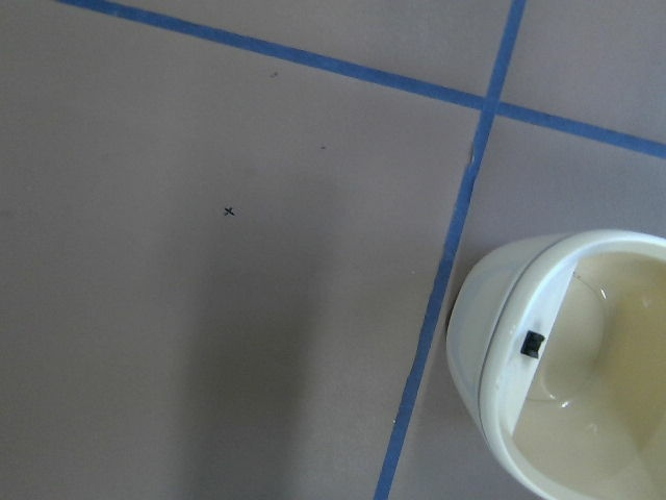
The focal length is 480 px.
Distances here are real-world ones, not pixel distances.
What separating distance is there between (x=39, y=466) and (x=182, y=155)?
26.8 cm

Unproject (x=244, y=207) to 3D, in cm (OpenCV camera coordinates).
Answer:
(-6.8, -3.1, 36.4)

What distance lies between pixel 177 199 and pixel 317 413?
19.4cm

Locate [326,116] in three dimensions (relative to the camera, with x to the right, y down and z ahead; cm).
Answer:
(-0.6, -9.9, 35.9)

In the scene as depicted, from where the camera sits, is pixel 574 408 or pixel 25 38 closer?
pixel 574 408

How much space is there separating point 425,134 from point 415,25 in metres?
0.080

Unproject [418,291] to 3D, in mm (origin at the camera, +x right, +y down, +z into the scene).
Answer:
(63, 32, 360)

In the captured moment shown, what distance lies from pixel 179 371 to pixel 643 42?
0.423m

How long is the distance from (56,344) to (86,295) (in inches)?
1.79

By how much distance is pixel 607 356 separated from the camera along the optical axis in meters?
0.343

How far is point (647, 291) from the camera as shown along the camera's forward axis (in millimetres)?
288

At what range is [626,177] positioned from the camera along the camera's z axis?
352 mm

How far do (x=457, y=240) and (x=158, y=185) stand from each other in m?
0.229

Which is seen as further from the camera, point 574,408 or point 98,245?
point 98,245

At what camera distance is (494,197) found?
0.356 m

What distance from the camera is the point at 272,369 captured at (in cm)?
36.7

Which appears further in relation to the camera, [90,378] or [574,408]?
[90,378]

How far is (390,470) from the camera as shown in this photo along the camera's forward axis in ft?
1.197

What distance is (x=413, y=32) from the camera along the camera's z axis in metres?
0.355

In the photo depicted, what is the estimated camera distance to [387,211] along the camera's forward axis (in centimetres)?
35.9

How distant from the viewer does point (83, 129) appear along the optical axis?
0.367m
